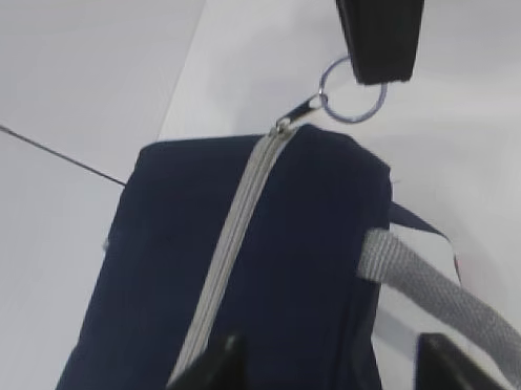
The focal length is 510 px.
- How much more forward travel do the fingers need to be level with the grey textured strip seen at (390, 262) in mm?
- Approximately 52 millimeters
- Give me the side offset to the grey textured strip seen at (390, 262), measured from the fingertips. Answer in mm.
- Right: 20 millimeters
